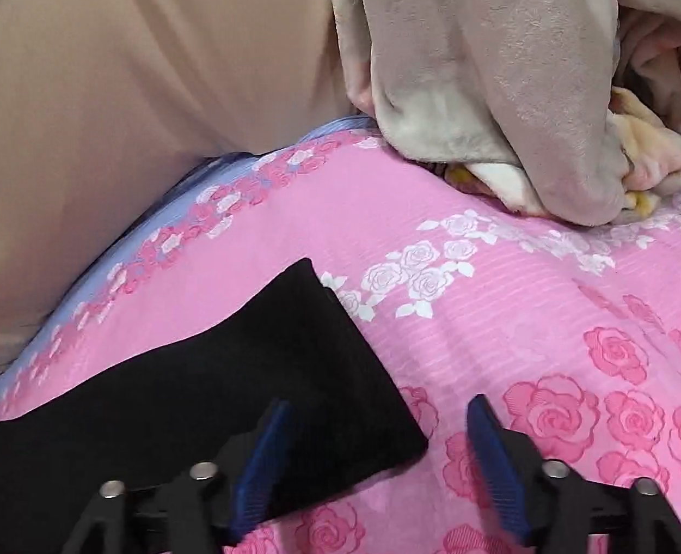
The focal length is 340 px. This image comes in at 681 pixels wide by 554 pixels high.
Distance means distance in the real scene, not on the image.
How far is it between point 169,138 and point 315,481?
1.611ft

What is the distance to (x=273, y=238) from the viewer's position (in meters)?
0.30

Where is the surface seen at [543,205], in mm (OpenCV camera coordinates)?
(170, -66, 246)

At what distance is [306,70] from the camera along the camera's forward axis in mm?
400

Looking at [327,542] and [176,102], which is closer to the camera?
[327,542]

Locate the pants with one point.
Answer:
[225,388]

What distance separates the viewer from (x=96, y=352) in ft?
1.02

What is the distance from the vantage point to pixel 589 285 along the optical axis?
176mm

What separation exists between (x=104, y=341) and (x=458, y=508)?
15.38 inches

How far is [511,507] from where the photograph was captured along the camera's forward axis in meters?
0.06

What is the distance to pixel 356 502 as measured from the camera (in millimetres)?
118

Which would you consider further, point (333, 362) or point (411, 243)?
point (411, 243)

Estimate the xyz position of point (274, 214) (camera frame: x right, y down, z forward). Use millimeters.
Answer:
(-68, -65, 339)

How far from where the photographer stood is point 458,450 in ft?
0.38

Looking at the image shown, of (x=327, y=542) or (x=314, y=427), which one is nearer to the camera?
(x=327, y=542)

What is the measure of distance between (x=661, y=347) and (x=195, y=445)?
289 millimetres

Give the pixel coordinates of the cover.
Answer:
(594, 388)

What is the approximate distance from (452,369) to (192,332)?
0.20 m

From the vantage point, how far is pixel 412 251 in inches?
8.50
